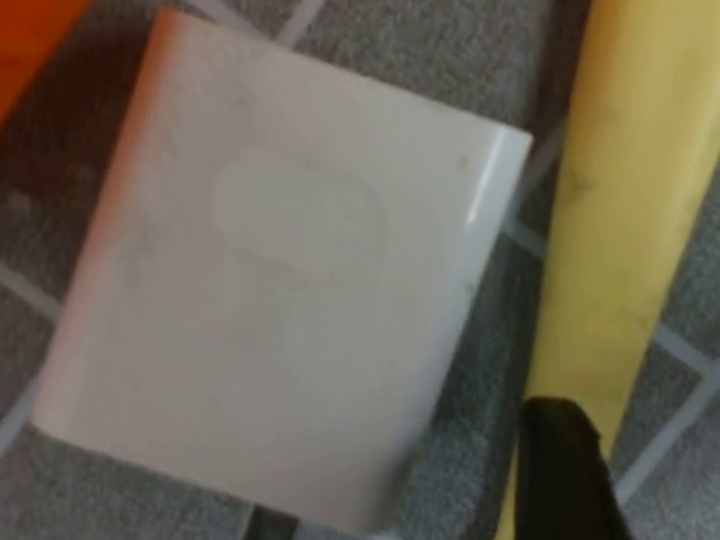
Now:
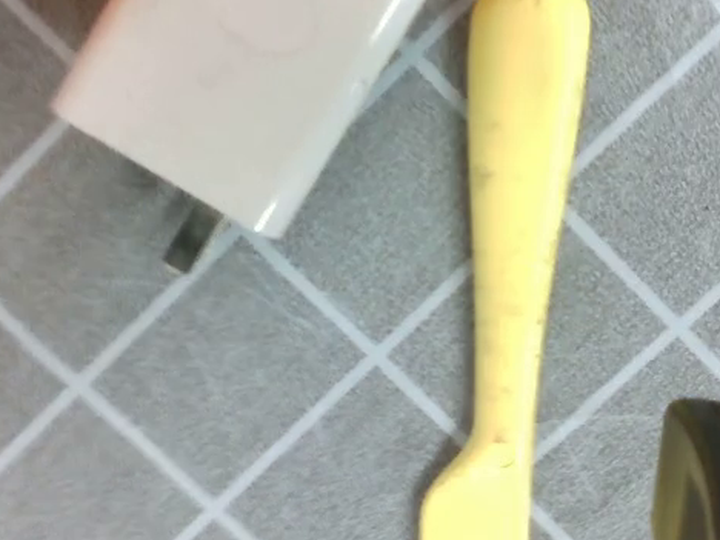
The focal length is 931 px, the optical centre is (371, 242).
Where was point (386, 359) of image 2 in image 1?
out of view
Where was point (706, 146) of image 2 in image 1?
out of view
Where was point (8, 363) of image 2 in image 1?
out of view
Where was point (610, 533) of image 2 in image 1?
out of view
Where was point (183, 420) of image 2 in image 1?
out of view
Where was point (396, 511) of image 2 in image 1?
out of view
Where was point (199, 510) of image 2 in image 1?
out of view
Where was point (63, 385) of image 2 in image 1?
out of view
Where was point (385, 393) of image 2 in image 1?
out of view
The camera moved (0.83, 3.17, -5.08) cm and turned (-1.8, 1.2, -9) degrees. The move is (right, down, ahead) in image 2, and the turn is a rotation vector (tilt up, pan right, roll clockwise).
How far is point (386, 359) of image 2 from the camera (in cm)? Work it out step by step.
In image 1: out of view, so can't triangulate
Depth ≈ 19.1 cm
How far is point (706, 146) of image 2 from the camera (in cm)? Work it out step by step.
In image 1: out of view, so can't triangulate
Depth ≈ 18.3 cm
